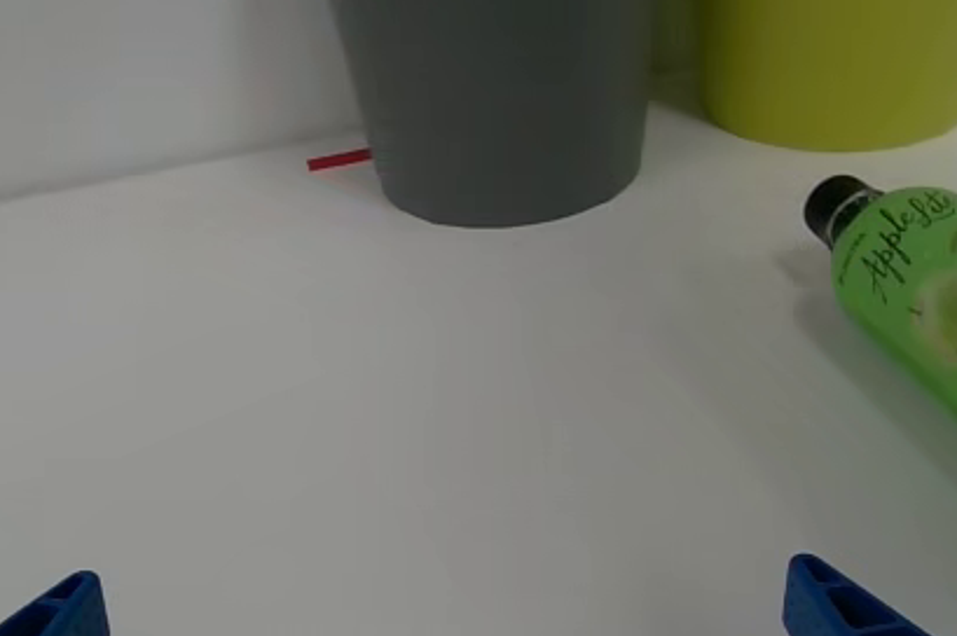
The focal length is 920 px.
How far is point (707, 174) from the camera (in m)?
0.519
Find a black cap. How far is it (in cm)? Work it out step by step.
Pixel: (836, 202)
Endpoints: (812, 229), (858, 179)
Apparent size = √((858 - 812)² + (229 - 179)²) = 68 px
Real size ≈ 2.8 cm
Depth = focal length · real size / apparent size = 920 · 2.8 / 68 = 37.9 cm
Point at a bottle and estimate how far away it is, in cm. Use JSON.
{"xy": [946, 286], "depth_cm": 31.6}
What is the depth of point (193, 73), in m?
0.585
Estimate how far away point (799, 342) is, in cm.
38.2
